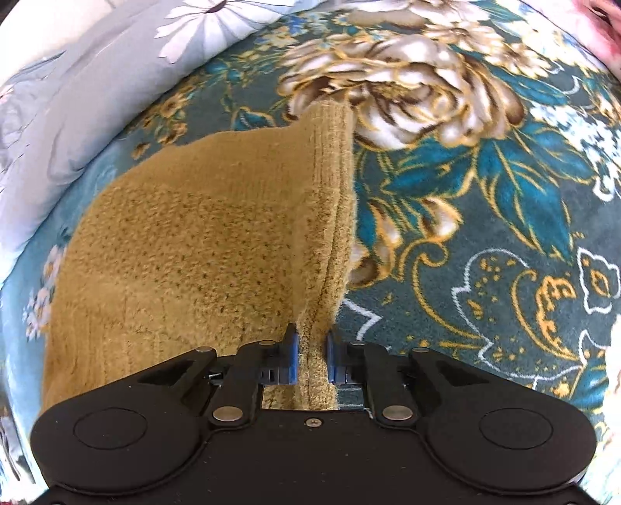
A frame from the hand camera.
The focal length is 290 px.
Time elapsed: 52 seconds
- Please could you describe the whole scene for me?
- A folded, mustard-coloured knitted item lies on a soft teal fabric decorated with large flowers, leaves and swirling outlines. A black two-fingered gripper reaches in from the bottom, with its fingers on either side of the item's edge. Pale grey-blue fabric with white flowers is bunched at the upper left, and a bit of pink shows at the upper right.
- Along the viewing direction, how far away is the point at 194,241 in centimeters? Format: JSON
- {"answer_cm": 15.9}
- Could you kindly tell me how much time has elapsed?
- The elapsed time is 52 seconds.
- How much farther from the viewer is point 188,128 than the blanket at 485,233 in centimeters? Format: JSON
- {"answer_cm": 9.8}
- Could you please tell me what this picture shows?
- A black gripper is at the edge of a mustard-coloured knitted cloth item lying on soft, floral-patterned fabric.
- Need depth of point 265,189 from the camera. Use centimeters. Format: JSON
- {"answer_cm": 16.0}
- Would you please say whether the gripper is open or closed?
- Slightly open, around the fabric
